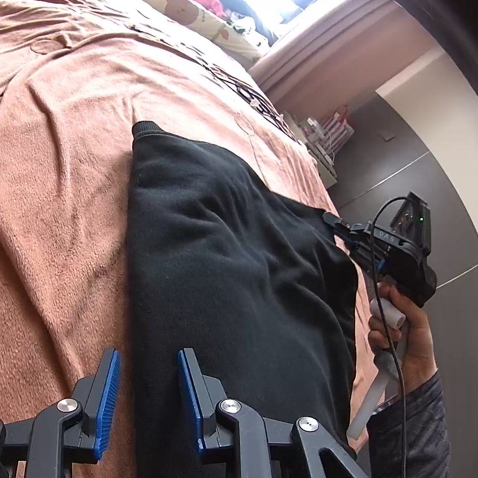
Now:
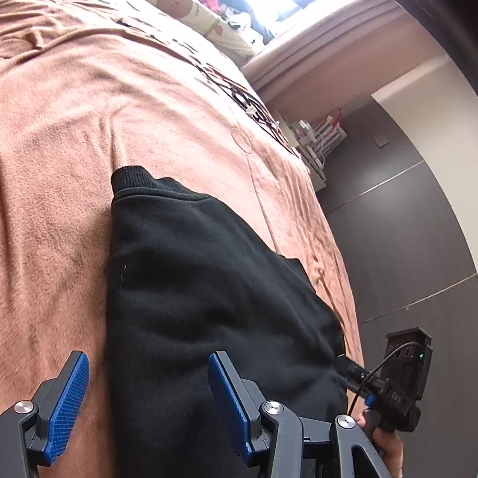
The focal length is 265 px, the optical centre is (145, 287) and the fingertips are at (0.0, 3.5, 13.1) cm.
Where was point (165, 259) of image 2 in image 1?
[173, 169]
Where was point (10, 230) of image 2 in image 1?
[61, 152]
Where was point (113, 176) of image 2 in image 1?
[133, 127]
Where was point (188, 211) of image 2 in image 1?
[190, 144]
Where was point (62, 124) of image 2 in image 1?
[95, 99]
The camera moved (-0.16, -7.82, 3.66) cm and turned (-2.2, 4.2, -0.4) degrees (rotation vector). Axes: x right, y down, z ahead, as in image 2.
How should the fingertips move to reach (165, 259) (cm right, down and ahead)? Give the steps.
In image 1: (173, 169)
Lens distortion: too large to triangulate
Depth by eye ~ 14.1 cm
Right of the camera = (x - centre x) * depth / focal length = (165 - 145) * 14.1 / 265 = 1.1 cm
Down from the camera = (y - centre y) * depth / focal length = (259 - 287) * 14.1 / 265 = -1.5 cm
From the fingertips = (right, down, depth) - fingertips = (1.1, -1.5, 14.1) - (0.0, 3.5, 13.1) = (1.1, -5.0, 1.0) cm
If I closed now, would that point be between the fingertips? no
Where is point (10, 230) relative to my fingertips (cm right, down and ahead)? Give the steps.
In image 1: (61, 152)
Lens distortion: too large to triangulate
Depth by eye ~ 12.9 cm
Right of the camera ~ -7.3 cm
Down from the camera ~ -3.1 cm
From the fingertips = (right, down, depth) - fingertips = (-7.3, -3.1, 12.9) - (0.0, 3.5, 13.1) = (-7.3, -6.6, -0.2) cm
If I closed now, would that point be between the fingertips? no
